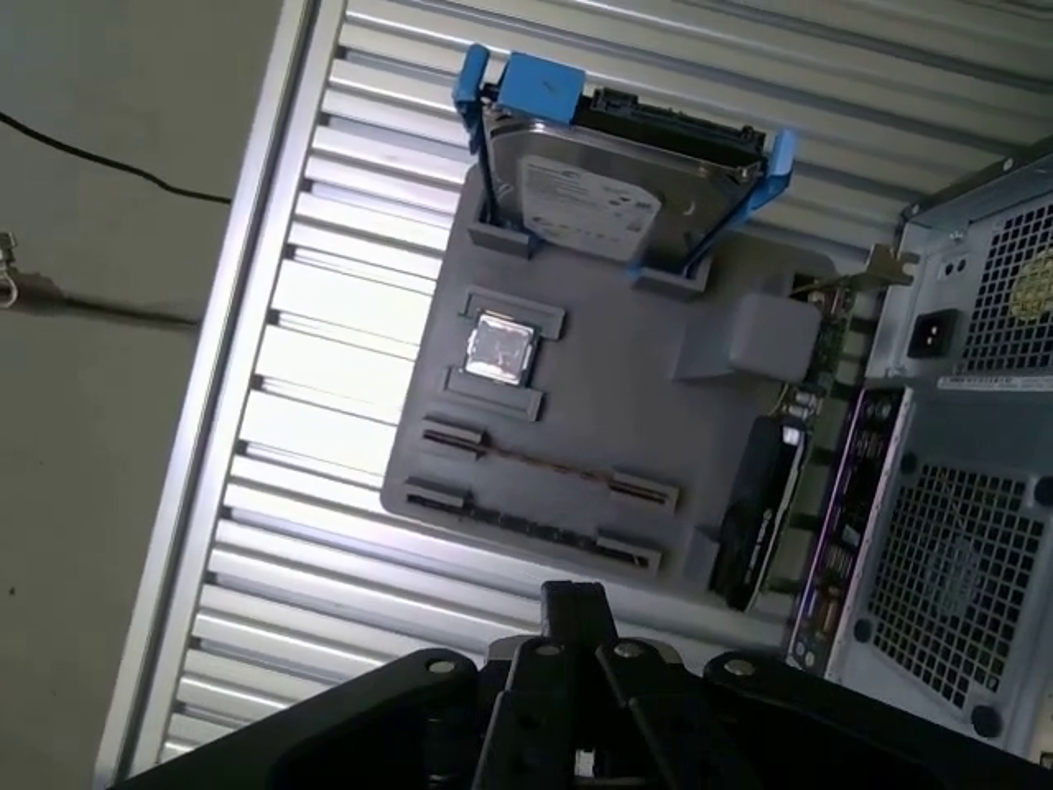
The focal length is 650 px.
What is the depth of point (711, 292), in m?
0.366
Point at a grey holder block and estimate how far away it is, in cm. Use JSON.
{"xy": [762, 336], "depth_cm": 23.1}
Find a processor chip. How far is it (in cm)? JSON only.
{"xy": [499, 354], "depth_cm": 35.7}
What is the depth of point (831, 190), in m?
0.372
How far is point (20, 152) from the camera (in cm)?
117.4
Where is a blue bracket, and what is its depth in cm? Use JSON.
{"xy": [774, 185], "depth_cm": 22.2}
